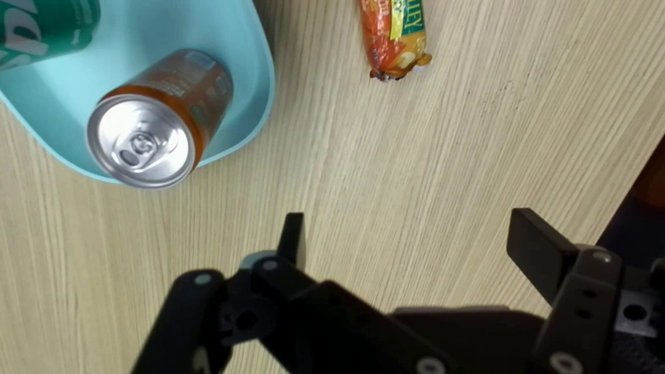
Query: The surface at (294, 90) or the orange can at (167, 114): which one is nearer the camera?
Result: The orange can at (167, 114)
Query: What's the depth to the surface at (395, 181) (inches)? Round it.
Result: Roughly 13 in
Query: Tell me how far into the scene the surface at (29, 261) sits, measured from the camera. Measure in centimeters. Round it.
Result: Roughly 36 cm
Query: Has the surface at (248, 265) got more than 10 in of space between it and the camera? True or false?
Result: False
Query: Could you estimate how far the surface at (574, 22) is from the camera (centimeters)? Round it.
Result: Roughly 28 cm
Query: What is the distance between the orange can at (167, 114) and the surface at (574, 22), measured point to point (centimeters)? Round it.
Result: Roughly 28 cm
